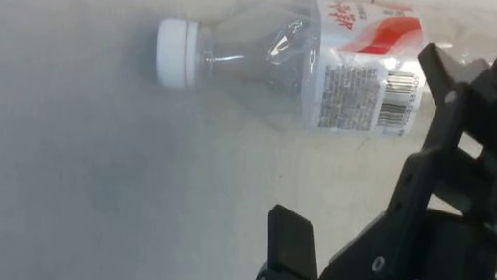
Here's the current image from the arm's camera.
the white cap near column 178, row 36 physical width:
0.018 m
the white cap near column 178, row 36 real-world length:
0.031 m
